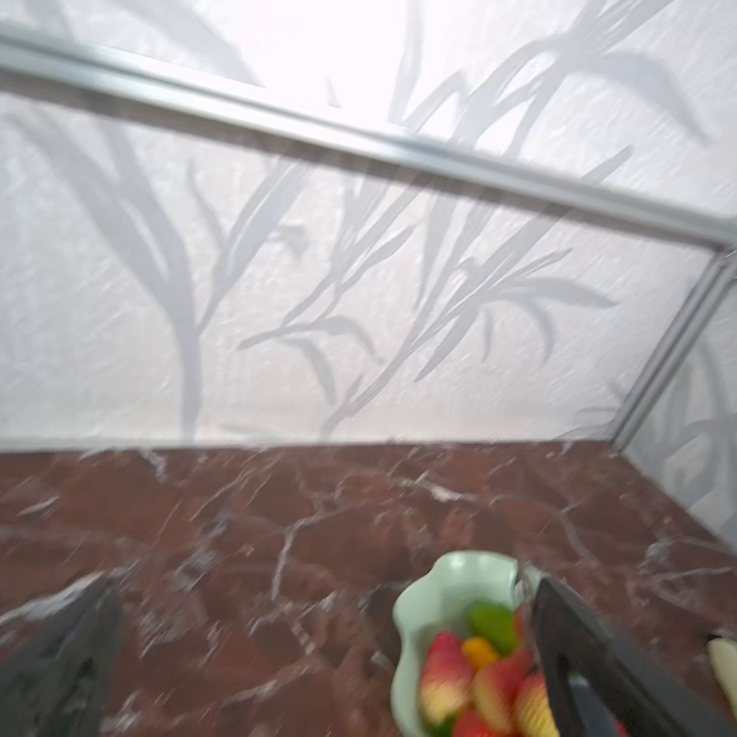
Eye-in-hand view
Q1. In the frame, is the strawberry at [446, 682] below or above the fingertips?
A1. below

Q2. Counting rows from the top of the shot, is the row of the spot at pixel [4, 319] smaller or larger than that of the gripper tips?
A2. smaller

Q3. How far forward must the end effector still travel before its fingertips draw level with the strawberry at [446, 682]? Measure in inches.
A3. 4.6

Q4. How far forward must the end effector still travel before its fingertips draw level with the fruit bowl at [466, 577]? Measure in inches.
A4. 8.6

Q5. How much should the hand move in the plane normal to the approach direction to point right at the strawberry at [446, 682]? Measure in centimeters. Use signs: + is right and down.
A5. [+9.2, +25.1]

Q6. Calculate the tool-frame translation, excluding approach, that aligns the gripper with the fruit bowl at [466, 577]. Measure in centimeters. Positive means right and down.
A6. [+14.3, +27.2]

